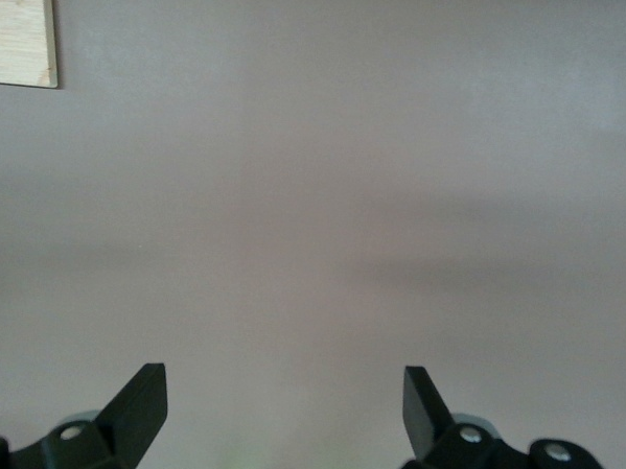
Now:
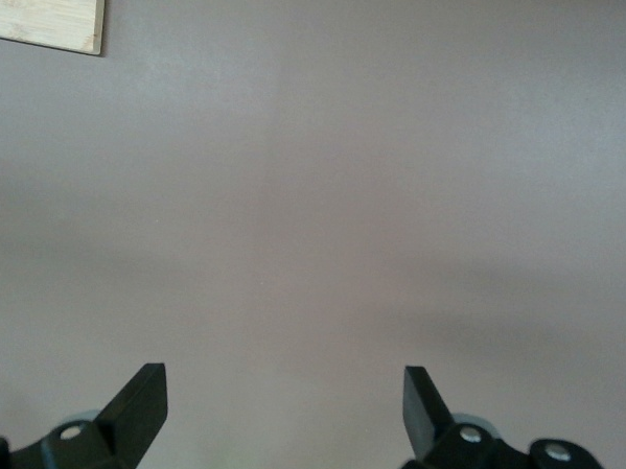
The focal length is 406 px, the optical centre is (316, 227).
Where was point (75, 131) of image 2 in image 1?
[44, 166]
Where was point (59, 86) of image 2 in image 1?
[19, 123]
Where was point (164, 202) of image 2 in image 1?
[145, 227]
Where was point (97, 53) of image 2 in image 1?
[55, 86]
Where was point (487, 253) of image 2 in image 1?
[461, 241]
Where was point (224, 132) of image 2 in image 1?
[196, 153]
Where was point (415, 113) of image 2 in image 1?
[381, 117]
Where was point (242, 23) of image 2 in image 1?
[201, 43]
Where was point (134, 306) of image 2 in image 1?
[129, 329]
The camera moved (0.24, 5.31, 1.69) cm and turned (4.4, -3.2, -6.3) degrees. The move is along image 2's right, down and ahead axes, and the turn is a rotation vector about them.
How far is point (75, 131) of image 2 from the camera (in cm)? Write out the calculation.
Match in image 1: (44, 166)
Lens distortion: small
Corrected for the turn = (44, 166) rotated by (-4.4, 3.2, 6.3) degrees = (85, 172)
Parallax in y = 172 − 131 = 41 px
Pixels from centre = 172 − 227 = -55 px
Depth = (focal length × move down − pixels from centre × move ahead) / parallax = (406 × 5.31 − (-55) × 1.69) / 41 = (2155.86 − (-92.95)) / 41 = 2248.81 / 41 = 54.8 cm
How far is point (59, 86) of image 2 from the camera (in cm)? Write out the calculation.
Match in image 1: (19, 123)
Lens distortion: small
Corrected for the turn = (19, 123) rotated by (-4.4, 3.2, 6.3) degrees = (68, 130)
Parallax in y = 130 − 86 = 44 px
Pixels from centre = 130 − 227 = -97 px
Depth = (focal length × move down − pixels from centre × move ahead) / parallax = (406 × 5.31 − (-97) × 1.69) / 44 = (2155.86 − (-163.93)) / 44 = 2319.79 / 44 = 52.7 cm
